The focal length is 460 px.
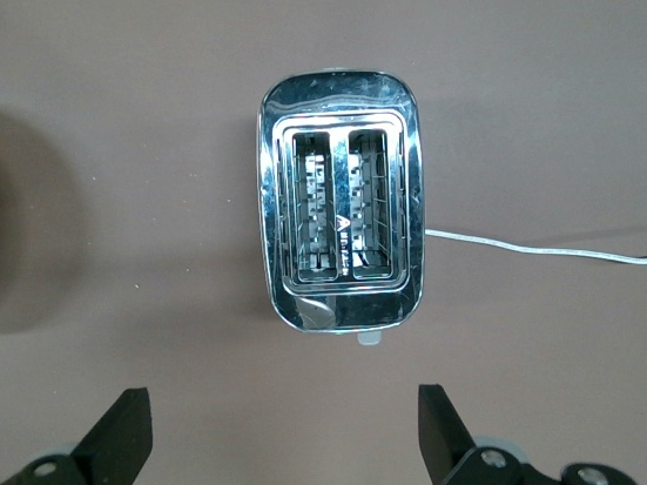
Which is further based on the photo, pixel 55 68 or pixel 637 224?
pixel 637 224

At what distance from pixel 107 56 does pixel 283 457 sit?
1.940ft

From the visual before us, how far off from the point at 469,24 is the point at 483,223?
0.850 ft

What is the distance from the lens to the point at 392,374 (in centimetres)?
63.3

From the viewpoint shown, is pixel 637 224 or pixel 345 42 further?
pixel 637 224

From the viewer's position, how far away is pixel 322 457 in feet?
2.124

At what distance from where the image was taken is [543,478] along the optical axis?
10.8 centimetres

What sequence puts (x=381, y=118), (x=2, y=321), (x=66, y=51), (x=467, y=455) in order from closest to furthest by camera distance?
(x=467, y=455), (x=381, y=118), (x=66, y=51), (x=2, y=321)

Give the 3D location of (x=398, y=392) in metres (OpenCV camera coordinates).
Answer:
(0.104, 0.208, 0.637)

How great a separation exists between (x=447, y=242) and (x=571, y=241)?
167 millimetres

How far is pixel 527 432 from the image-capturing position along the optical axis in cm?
64.8

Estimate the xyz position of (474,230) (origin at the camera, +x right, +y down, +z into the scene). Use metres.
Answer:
(0.202, -0.016, 0.610)

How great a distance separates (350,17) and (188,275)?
1.308 feet

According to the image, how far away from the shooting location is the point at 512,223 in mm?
610

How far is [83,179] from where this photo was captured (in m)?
0.590

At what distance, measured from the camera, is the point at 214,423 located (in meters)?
0.638

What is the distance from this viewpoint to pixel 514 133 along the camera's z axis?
59.4cm
